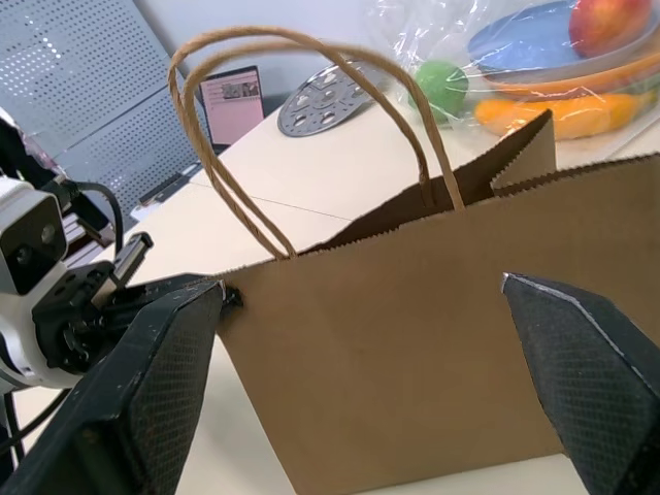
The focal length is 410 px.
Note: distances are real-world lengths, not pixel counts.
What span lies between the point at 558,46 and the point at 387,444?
1.312ft

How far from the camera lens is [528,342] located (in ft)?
0.30

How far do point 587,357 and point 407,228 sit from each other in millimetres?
97

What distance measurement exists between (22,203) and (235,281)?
4.49 inches

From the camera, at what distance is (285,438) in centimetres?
22.0

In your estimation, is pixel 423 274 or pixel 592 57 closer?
pixel 423 274

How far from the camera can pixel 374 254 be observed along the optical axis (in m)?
0.17

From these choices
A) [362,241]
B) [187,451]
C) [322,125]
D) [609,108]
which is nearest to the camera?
[187,451]

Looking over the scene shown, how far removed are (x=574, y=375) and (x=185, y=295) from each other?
0.254 feet

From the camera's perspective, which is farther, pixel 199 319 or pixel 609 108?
pixel 609 108

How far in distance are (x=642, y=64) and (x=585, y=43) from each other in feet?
0.18

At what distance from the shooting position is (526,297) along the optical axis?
0.305 feet

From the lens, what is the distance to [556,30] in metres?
0.41

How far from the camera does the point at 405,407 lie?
205 mm

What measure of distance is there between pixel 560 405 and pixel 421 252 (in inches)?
3.65

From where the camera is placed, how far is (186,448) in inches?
2.97

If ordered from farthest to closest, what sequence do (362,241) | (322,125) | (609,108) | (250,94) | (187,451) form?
(250,94) → (322,125) → (609,108) → (362,241) → (187,451)

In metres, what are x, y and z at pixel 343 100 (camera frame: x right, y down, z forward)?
(0.031, -0.238, 0.659)

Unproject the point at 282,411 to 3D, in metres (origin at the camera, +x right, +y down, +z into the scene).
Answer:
(-0.022, 0.086, 0.213)

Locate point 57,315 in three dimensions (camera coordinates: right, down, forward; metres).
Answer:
(-0.130, 0.033, 0.196)

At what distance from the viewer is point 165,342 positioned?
6.9 cm

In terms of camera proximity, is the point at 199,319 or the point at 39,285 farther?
the point at 39,285

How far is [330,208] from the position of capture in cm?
47.0
